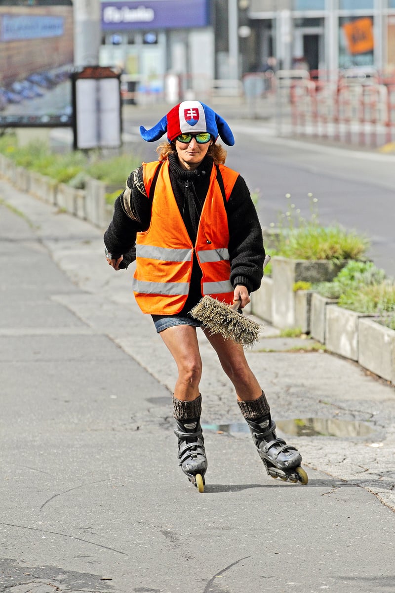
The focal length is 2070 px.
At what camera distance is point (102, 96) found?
35.2 metres

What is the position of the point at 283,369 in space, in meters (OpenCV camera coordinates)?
(0.62, 0.53, 14.89)

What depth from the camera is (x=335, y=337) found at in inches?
612

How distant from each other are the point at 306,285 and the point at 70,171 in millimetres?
17912

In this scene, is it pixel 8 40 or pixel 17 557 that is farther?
pixel 8 40

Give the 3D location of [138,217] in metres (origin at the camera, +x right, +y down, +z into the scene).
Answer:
(-0.28, -0.37, 9.68)

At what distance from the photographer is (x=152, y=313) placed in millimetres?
9797

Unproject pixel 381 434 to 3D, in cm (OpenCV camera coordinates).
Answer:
(106, 79, 1185)

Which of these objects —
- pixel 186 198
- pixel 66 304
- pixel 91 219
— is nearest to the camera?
pixel 186 198

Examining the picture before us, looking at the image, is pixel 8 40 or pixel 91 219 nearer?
pixel 91 219

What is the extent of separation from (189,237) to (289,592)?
2.54m

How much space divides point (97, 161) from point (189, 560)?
2682 cm

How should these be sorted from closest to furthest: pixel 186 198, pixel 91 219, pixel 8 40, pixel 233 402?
pixel 186 198 < pixel 233 402 < pixel 91 219 < pixel 8 40

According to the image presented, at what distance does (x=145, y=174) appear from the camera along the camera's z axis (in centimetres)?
963

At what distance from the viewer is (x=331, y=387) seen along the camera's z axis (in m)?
13.9

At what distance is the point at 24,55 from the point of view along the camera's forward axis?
4206cm

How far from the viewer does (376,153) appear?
153 ft

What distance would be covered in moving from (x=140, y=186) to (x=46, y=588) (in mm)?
2605

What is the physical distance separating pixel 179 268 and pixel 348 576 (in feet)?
7.44

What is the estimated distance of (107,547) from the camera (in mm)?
8312

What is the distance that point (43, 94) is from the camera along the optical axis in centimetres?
4037

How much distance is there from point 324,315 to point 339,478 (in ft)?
19.1

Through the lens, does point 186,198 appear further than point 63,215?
No
